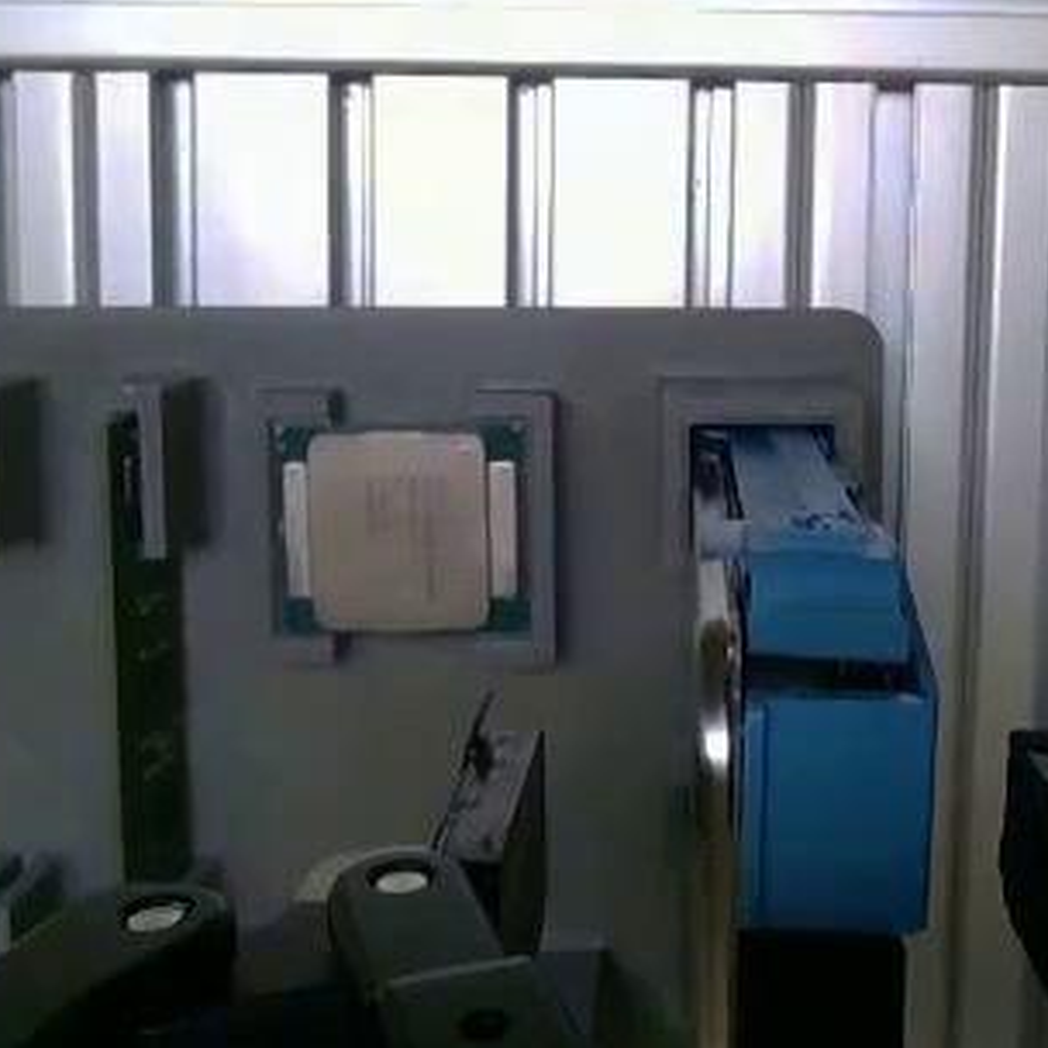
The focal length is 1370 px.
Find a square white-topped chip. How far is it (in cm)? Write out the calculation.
Pixel: (398, 498)
Endpoints: (399, 432), (399, 632)
Apparent size = 632 - 432 = 200 px
Actual size ~ 4.2 cm
Distance = focal length * actual size / apparent size = 1370 * 4.2 / 200 = 28.8 cm
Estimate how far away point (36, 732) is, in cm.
29.6
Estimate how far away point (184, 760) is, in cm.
29.4
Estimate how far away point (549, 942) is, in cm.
30.2
